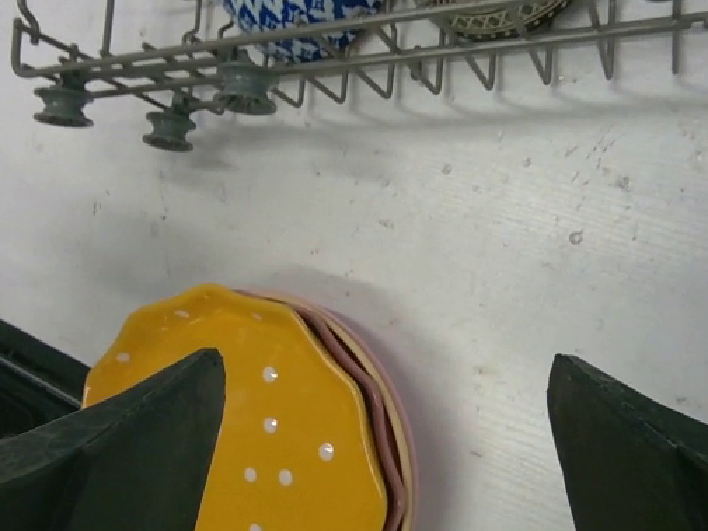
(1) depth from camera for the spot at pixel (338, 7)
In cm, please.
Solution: 33.1 cm.
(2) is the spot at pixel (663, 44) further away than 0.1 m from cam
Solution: Yes.
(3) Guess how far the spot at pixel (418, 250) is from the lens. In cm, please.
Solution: 33.1 cm.
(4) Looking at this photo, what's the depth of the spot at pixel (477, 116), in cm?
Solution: 32.2 cm.
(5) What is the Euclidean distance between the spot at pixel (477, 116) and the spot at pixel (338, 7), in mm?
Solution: 95 mm.
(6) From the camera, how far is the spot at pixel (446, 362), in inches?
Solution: 12.5 in.
